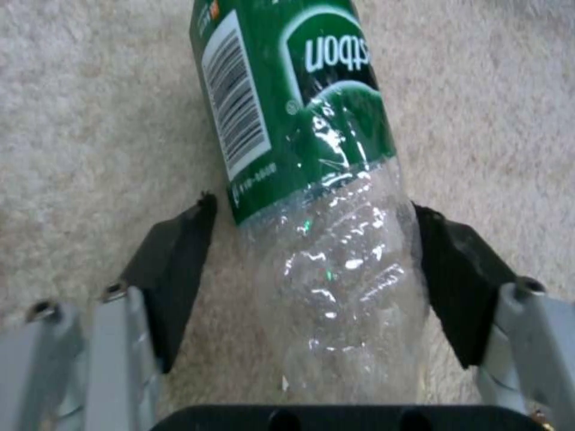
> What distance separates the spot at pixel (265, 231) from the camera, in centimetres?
That's 10.6 cm.
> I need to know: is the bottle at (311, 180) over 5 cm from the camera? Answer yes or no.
yes
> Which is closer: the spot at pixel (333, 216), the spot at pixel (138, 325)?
The closer one is the spot at pixel (138, 325).
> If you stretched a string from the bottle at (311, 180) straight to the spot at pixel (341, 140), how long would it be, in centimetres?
1.4 cm or so.
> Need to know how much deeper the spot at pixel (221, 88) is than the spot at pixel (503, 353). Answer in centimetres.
Something like 2.3 cm.
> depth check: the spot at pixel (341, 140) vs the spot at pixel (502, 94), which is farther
That's the spot at pixel (502, 94).
